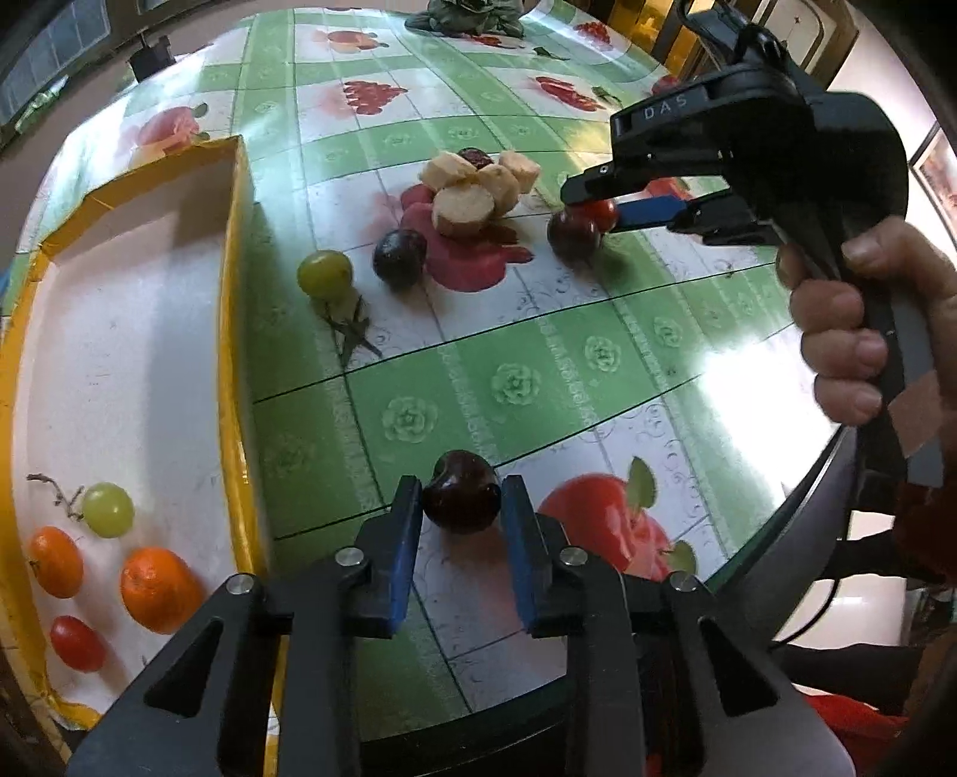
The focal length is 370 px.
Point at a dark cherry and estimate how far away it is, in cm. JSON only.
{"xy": [463, 495], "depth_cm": 11.7}
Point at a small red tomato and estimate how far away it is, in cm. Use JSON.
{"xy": [603, 211], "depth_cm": 17.6}
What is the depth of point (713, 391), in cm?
17.6
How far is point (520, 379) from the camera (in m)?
0.162
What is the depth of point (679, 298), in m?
0.196
